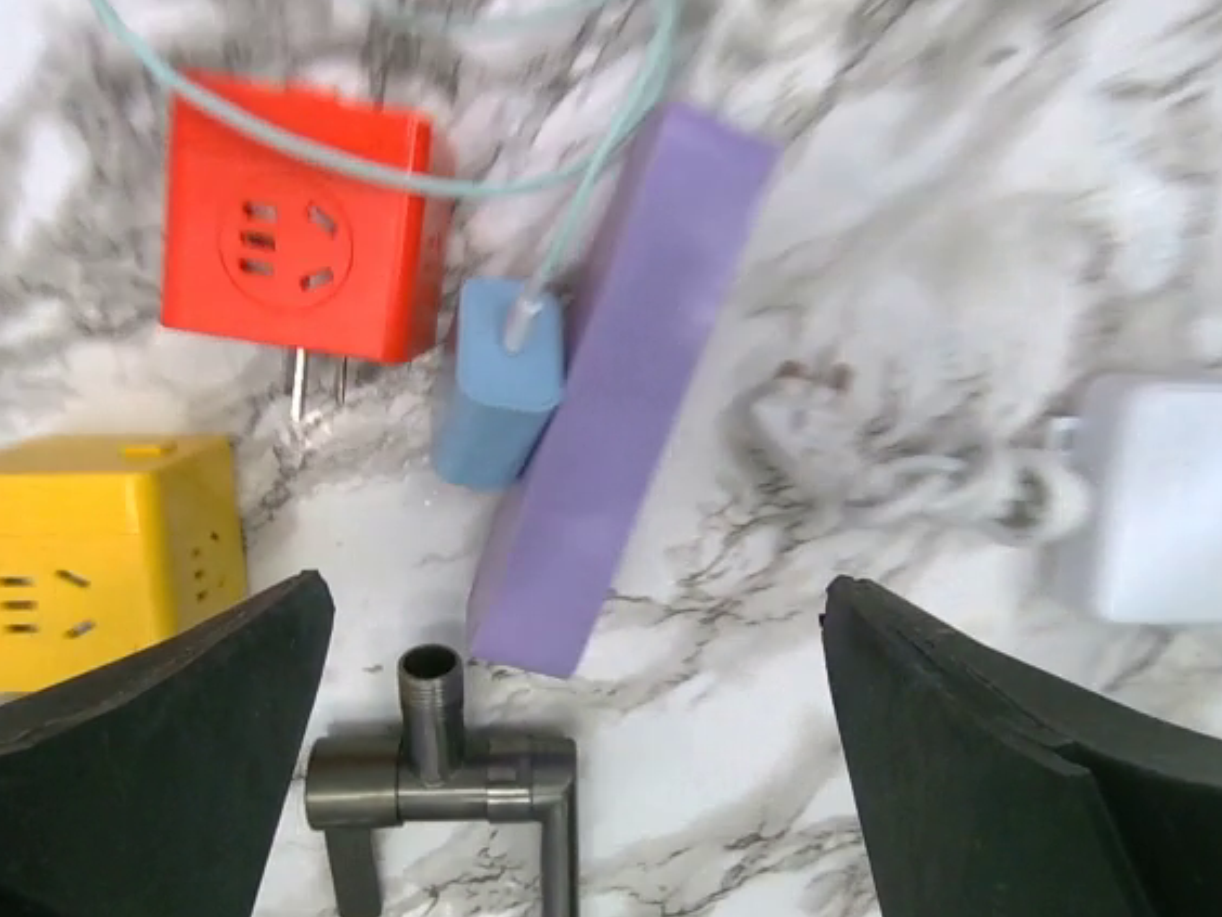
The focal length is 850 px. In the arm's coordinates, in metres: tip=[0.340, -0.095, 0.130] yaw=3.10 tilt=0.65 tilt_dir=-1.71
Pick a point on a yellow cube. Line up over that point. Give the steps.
Yellow cube: at (79, 549)
Spot straight below the gripper: (571, 496)
Offset right in the image ≈ -0.124 m
Offset up in the image ≈ -0.009 m
Image right, in the arm's axes = (cos(yaw), sin(yaw)) = (cos(3.10), sin(3.10)) = (-0.999, 0.042)
Image up, in the arm's axes = (-sin(yaw), cos(yaw)) = (-0.042, -0.999)
Move = offset right · image right + offset up · image up = -0.124 · (-0.999, 0.042) + (-0.009) · (-0.042, -0.999) = (0.124, 0.004) m
Target = tip + move = (0.340, -0.095) + (0.124, 0.004) = (0.464, -0.091) m
Length of the move = √(0.124² + 0.004²) = 0.124 m
Already lined up (within 0.02 m)? 0.124 ≥ 0.02, so no
